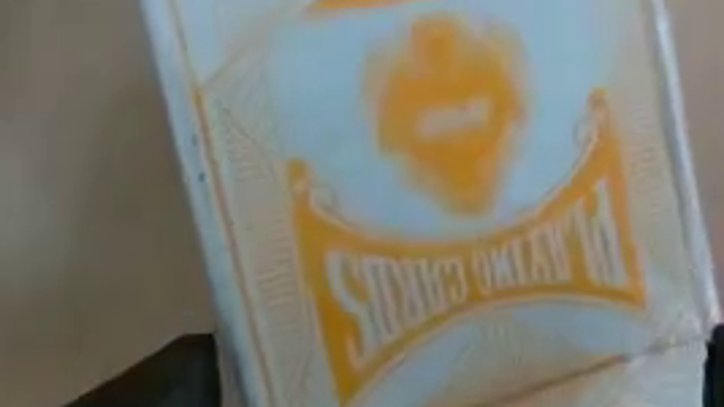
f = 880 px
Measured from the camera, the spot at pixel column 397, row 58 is 10.7 cm away.
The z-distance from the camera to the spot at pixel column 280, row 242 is 10.5 cm.
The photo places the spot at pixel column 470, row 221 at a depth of 11.0 cm.
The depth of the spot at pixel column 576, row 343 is 11.4 cm.
